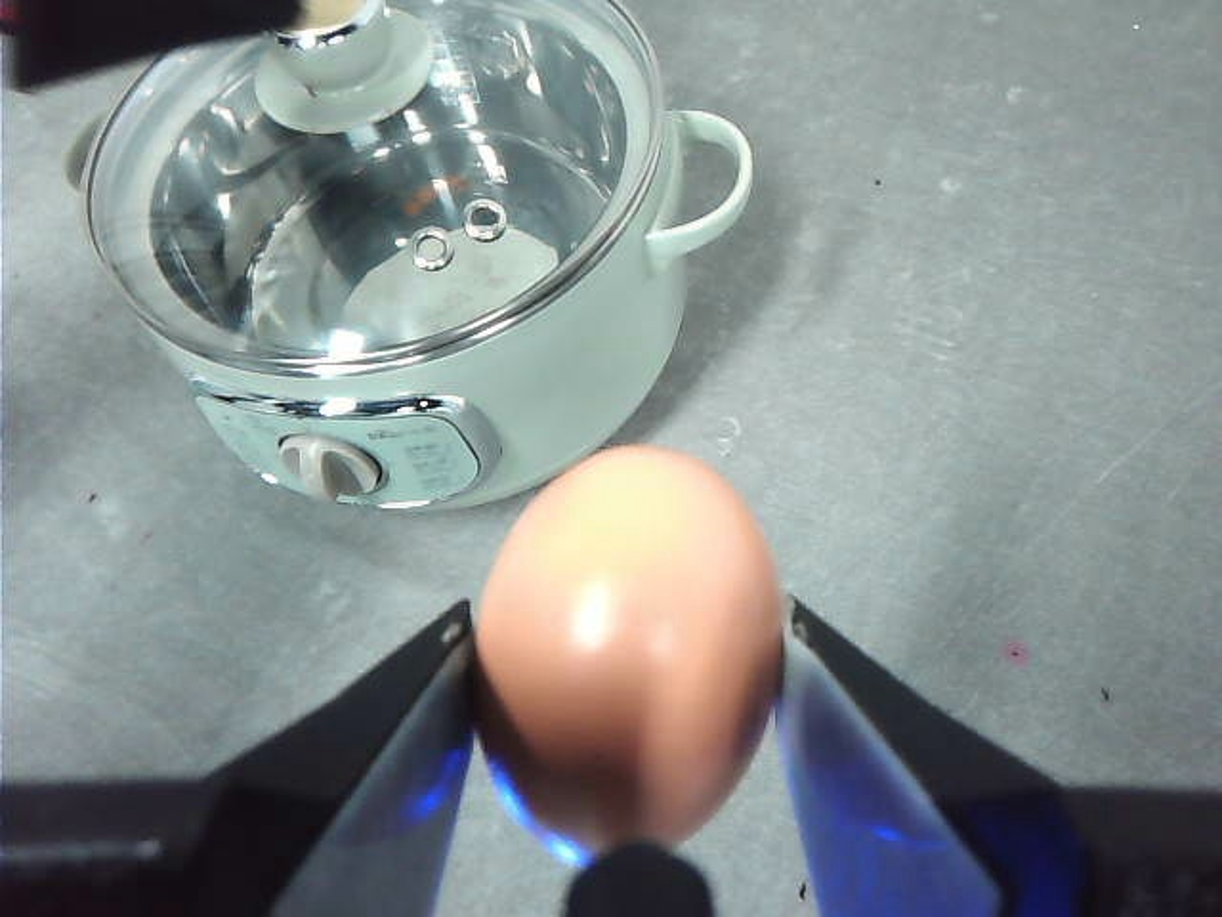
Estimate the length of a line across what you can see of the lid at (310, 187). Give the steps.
True size ≈ 23.5 cm
Edge pixels: (88, 187), (646, 187)
Size in pixels = 646 - 88 = 558 px
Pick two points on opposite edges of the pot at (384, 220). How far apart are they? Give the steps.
True size ≈ 23.7 cm
Edge pixels: (98, 254), (688, 254)
Size in pixels = 688 - 98 = 590 px
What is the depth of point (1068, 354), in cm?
43.4
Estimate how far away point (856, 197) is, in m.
0.495
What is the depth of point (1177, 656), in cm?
36.2
